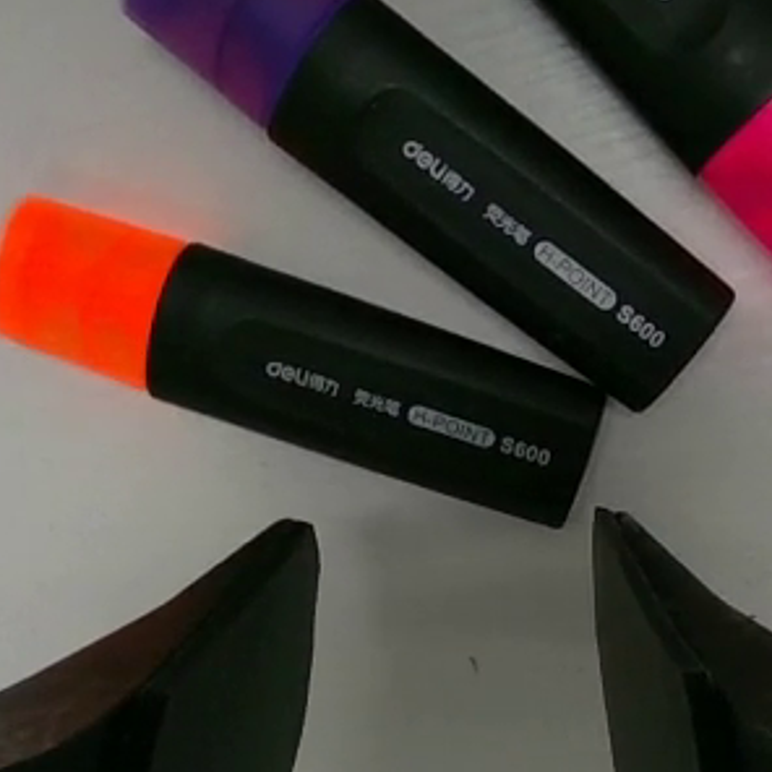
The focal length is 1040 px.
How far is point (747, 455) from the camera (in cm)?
16.2
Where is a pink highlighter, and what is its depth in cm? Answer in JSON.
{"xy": [749, 82], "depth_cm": 13.8}
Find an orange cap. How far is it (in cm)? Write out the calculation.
Pixel: (76, 277)
Endpoints: (59, 357), (103, 217)
Span in the image = √((103 − 59)² + (357 − 217)²) = 147 px
True span ≈ 2.5 cm
Distance = focal length × true span / span in the image = 1040 × 2.5 / 147 = 17.7 cm
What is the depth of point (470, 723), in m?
0.181
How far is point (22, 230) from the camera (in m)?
0.171
